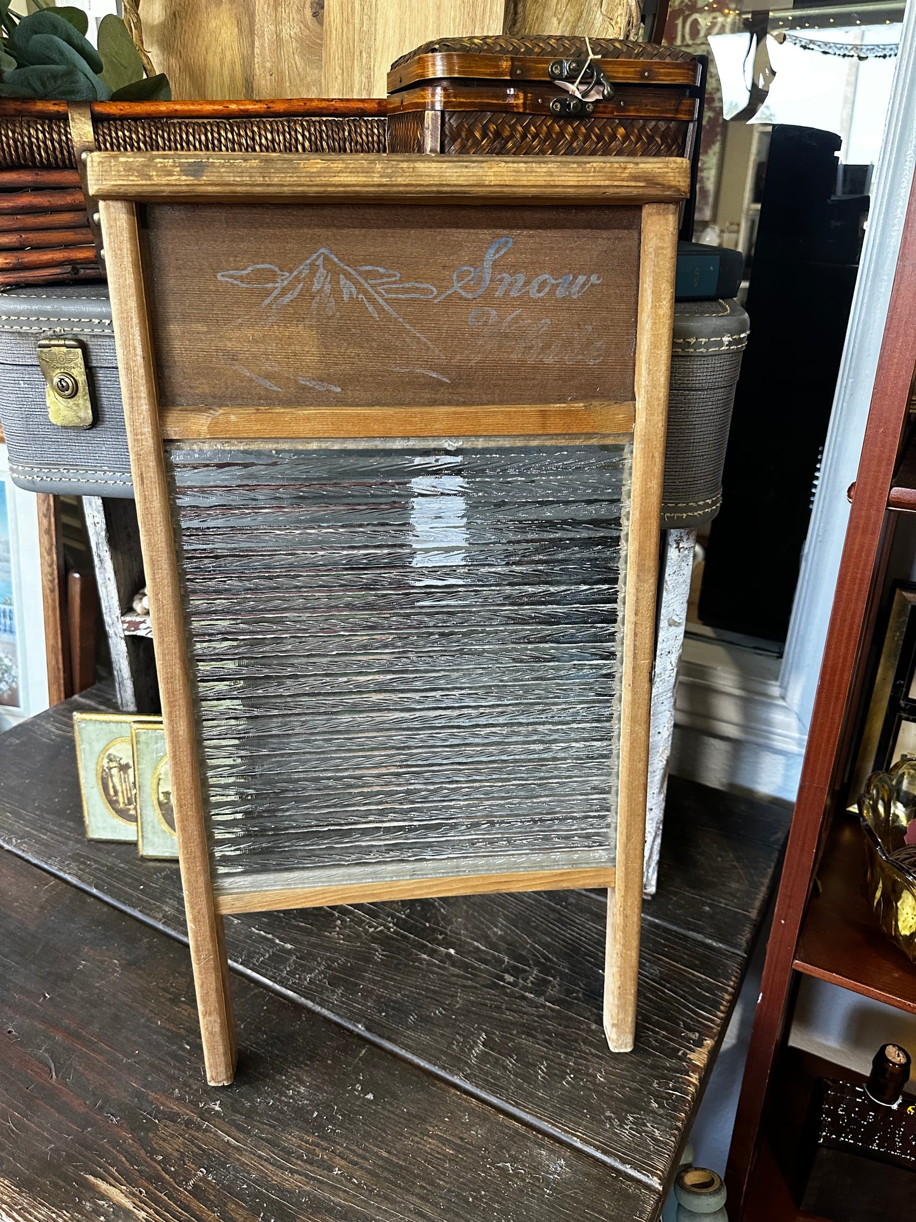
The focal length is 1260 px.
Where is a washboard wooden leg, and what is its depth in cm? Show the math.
Location: (167, 635)
Edges: (113, 200), (222, 1080)
Size in the image = √((222 − 113)² + (1080 − 200)²) = 887 px
Real size ≈ 53.7 cm
Depth = focal length × real size / size in the image = 1260 × 53.7 / 887 = 76.3 cm
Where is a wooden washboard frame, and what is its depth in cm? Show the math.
Location: (286, 424)
Edges: (388, 160), (411, 893)
Size in the image = √((411 − 388)² + (893 − 160)²) = 733 px
Real size ≈ 42.6 cm
Depth = focal length × real size / size in the image = 1260 × 42.6 / 733 = 73.2 cm
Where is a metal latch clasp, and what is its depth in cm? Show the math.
Location: (65, 383)
Edges: (55, 337), (76, 428)
Size in the image = √((76 − 55)² + (428 − 337)²) = 93 px
Real size ≈ 6.7 cm
Depth = focal length × real size / size in the image = 1260 × 6.7 / 93 = 90.8 cm
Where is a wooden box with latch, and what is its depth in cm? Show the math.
Location: (545, 97)
Edges: (388, 97), (699, 99)
Size in the image = √((699 − 388)² + (99 − 97)²) = 311 px
Real size ≈ 20.1 cm
Depth = focal length × real size / size in the image = 1260 × 20.1 / 311 = 81.4 cm
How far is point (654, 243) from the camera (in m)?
0.720
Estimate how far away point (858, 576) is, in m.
0.793
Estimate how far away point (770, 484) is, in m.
1.117
